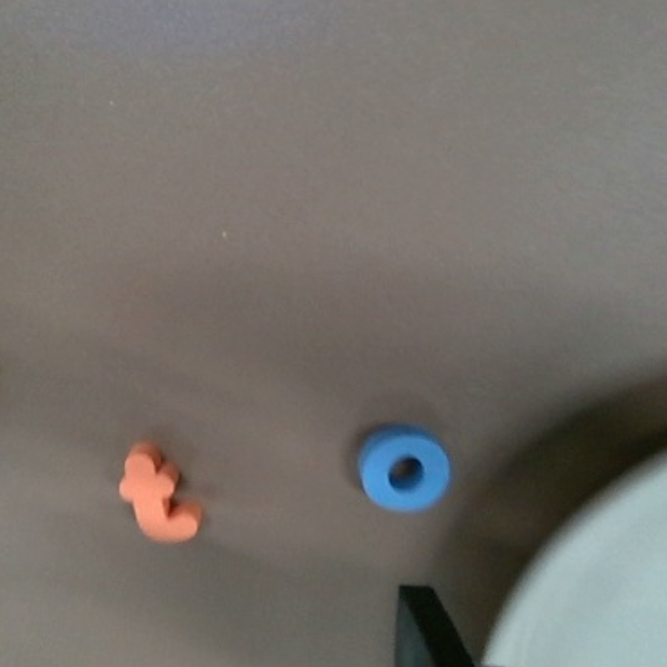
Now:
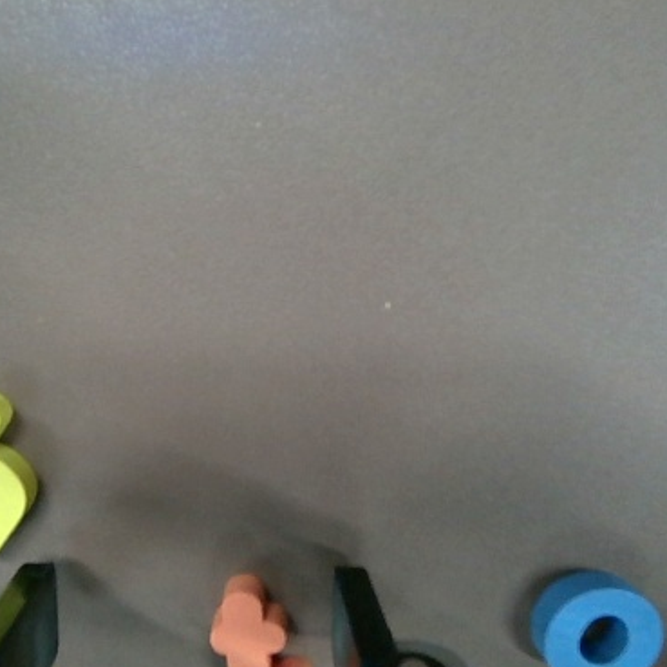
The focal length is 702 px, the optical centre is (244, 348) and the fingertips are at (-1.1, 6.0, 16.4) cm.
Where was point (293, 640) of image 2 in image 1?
[182, 487]
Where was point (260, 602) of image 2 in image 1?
[153, 462]
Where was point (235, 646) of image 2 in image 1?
[138, 494]
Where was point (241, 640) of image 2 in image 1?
[141, 490]
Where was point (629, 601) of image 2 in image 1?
[424, 445]
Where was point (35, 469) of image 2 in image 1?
out of view
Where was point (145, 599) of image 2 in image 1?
[71, 464]
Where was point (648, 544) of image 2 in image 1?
[438, 402]
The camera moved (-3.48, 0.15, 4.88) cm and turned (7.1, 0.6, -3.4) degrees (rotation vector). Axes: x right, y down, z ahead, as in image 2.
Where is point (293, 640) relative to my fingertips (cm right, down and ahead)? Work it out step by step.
In image 1: (182, 487)
Lens distortion: small
With the camera's turn undone = (182, 487) rotated by (-7.1, -0.6, 3.4) degrees = (161, 576)
Shift in x = 161 - 293 = -132 px
Pixels from centre = 161 - 244 = -83 px
Depth = (focal length · move right - pixels from centre · move ahead) / shift = (702 · (-3.48) - (-83) · 4.88) / (-132) = (-2442.96 - (-405.04)) / (-132) = -2037.92 / (-132) = 15.4 cm
Right of the camera = (x - centre x) · depth / focal length = (293 - 244) · 15.4 / 702 = 1.1 cm
Down from the camera = (y - centre y) · depth / focal length = (640 - 348) · 15.4 / 702 = 6.4 cm
From the fingertips = (right, down, depth) - fingertips = (1.1, 6.4, 15.4) - (-1.1, 6.0, 16.4) = (2.2, 0.4, -1.0) cm
Between the fingers? maybe
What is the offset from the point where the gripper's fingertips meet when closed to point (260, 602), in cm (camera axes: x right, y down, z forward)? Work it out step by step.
In image 1: (153, 462)
Lens distortion: small
With the camera's turn undone = (153, 462) rotated by (-7.1, -0.6, 3.4) degrees = (133, 548)
Shift in x = 133 - 260 = -127 px
Pixels from centre = 133 - 244 = -111 px
Depth = (focal length · move right - pixels from centre · move ahead) / shift = (702 · (-3.48) - (-111) · 4.88) / (-127) = (-2442.96 - (-541.68)) / (-127) = -1901.28 / (-127) = 15.0 cm
Right of the camera = (x - centre x) · depth / focal length = (260 - 244) · 15.0 / 702 = 0.3 cm
Down from the camera = (y - centre y) · depth / focal length = (602 - 348) · 15.0 / 702 = 5.4 cm
From the fingertips = (right, down, depth) - fingertips = (0.3, 5.4, 15.0) - (-1.1, 6.0, 16.4) = (1.4, -0.6, -1.4) cm
Between the fingers? yes
